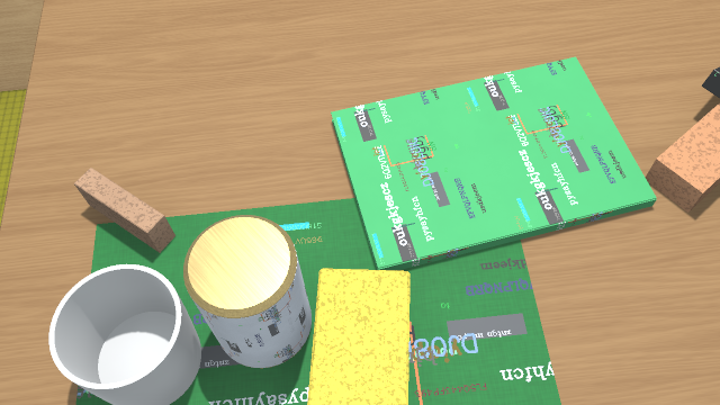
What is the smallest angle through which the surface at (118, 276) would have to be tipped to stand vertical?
2 degrees
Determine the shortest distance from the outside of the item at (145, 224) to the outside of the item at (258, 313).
7.4 cm
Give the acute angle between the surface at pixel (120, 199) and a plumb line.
90 degrees
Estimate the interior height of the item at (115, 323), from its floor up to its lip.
7.0 cm
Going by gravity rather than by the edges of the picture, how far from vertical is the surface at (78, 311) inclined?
2 degrees
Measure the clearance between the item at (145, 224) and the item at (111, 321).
4.8 cm
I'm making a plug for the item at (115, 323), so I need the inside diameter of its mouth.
8.1 cm
